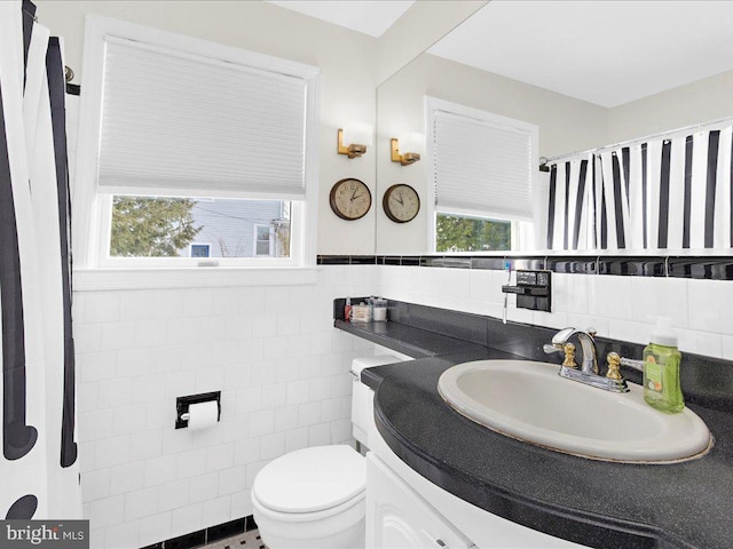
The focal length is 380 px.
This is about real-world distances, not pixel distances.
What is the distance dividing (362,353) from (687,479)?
5.30 ft

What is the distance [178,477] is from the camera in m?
1.67

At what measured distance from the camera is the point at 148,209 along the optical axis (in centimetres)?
174

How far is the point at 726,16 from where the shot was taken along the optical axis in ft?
2.97

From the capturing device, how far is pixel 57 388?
107 centimetres

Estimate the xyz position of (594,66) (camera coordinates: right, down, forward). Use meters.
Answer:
(0.70, -0.64, 1.17)

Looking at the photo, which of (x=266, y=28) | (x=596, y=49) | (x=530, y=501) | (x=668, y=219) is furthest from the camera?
(x=266, y=28)

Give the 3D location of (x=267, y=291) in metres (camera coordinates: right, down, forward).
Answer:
(-0.48, 0.08, 1.86)

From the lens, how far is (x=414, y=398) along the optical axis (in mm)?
910

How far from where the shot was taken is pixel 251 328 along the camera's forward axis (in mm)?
1827

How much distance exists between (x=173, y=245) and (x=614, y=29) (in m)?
1.84

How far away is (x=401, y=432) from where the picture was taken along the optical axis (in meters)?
0.73

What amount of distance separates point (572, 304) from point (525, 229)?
317mm

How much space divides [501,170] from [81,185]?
1.66 metres

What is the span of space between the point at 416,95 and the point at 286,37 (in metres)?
0.73

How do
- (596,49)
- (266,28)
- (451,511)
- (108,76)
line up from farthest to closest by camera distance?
(266,28), (108,76), (596,49), (451,511)

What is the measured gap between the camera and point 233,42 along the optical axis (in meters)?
1.81

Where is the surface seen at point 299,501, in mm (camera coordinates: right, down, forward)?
(-223, 758, 1269)

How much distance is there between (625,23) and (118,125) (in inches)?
73.1

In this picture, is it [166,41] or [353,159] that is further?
[353,159]

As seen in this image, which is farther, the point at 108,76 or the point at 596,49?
the point at 108,76

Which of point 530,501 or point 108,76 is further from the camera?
point 108,76

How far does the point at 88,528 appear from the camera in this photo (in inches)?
54.5
